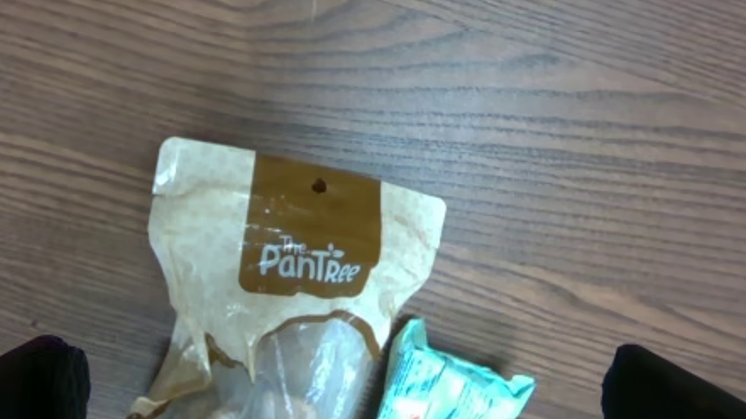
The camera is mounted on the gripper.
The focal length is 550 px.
1. Answer false or true: the brown snack pouch seen at (295, 242) is to the left of the mint-green snack packet seen at (452, 402).
true
2. If I'm facing the camera, should I look to my right or left of the mint-green snack packet seen at (452, 402) to find the brown snack pouch seen at (295, 242)?
right
